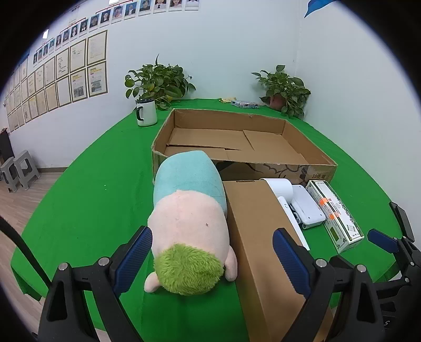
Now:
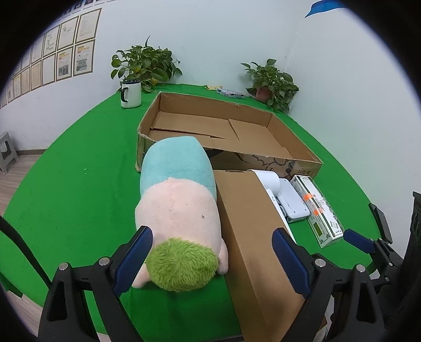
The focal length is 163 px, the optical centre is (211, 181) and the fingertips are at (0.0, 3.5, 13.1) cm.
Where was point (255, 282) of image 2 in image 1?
[261, 287]
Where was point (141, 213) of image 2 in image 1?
[152, 223]
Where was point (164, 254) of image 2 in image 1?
[169, 258]
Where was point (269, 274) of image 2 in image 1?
[277, 280]
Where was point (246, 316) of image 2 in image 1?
[253, 321]
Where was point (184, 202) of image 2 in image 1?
[189, 212]
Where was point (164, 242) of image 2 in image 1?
[169, 248]
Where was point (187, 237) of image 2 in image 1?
[191, 243]
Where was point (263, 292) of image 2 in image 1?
[271, 297]
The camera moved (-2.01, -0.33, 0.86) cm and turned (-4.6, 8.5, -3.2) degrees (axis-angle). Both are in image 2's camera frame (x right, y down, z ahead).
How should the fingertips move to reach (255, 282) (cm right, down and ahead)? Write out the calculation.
Same point in image 1: (261, 287)
Lens distortion: large, but it mostly cancels out here
With the camera's turn undone = (261, 287) rotated by (4.6, -8.5, 3.2) degrees = (229, 268)
Shift in x = 229 - 255 = -26 px
Pixels from centre = 229 - 211 = 18 px
Depth = (focal length · move right - pixels from centre · move ahead) / shift = (163 · (-2.01) - 18 · 0.86) / (-26) = (-327.63 - 15.48) / (-26) = -343.11 / (-26) = 13.2 cm
Right of the camera ≈ 4.3 cm
Down from the camera ≈ 9.9 cm
Offset = (right, down, depth) - fingertips = (4.3, 9.9, 13.2) - (0.0, 3.5, 13.1) = (4.3, 6.4, 0.1) cm
Between the fingers? no
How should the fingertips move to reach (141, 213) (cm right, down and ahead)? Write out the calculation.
Same point in image 1: (152, 223)
Lens distortion: small
With the camera's turn undone = (152, 223) rotated by (4.6, -8.5, 3.2) degrees = (122, 207)
Shift in x = 122 - 141 = -19 px
Pixels from centre = 122 - 211 = -89 px
Depth = (focal length · move right - pixels from centre · move ahead) / shift = (163 · (-2.01) - (-89) · 0.86) / (-19) = (-327.63 - (-76.54)) / (-19) = -251.09 / (-19) = 13.2 cm
Right of the camera ≈ -6.2 cm
Down from the camera ≈ 2.8 cm
Offset = (right, down, depth) - fingertips = (-6.2, 2.8, 13.2) - (0.0, 3.5, 13.1) = (-6.2, -0.7, 0.1) cm
Between the fingers? no
